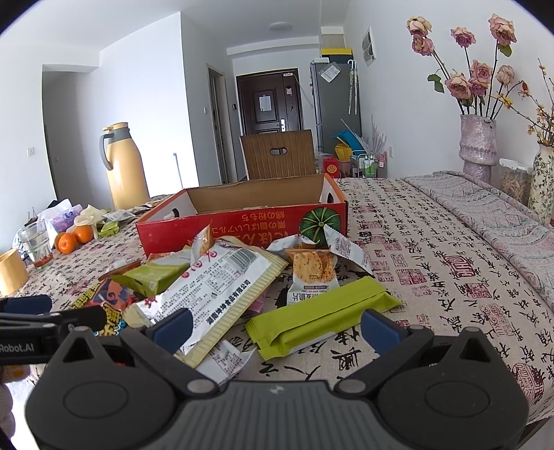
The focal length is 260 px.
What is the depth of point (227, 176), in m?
3.92
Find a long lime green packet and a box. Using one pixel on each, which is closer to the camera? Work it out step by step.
Long lime green packet: at (289, 329), depth ≈ 20.1 cm
Box: at (258, 211), depth ≈ 33.9 cm
Depths: 20.1 < 33.9
Closer: long lime green packet
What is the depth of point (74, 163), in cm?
279.2
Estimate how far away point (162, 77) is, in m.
2.26
